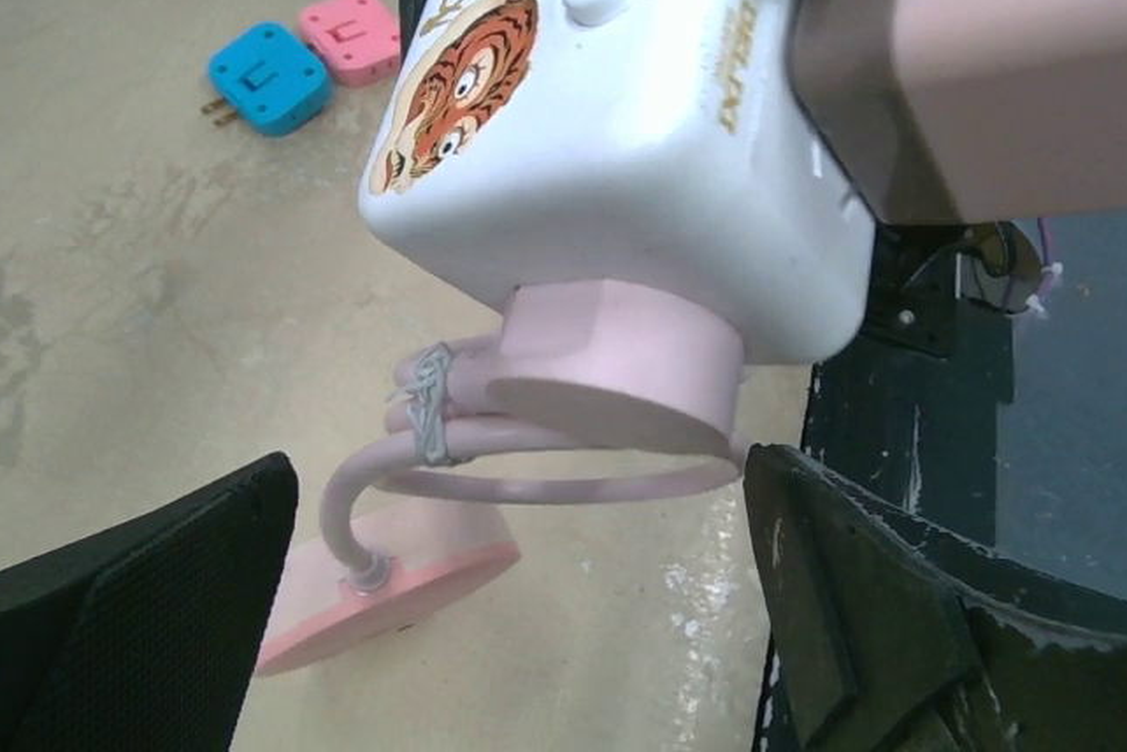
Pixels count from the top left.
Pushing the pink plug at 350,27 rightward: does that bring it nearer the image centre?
Yes
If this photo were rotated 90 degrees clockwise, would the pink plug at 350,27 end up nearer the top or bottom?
Top
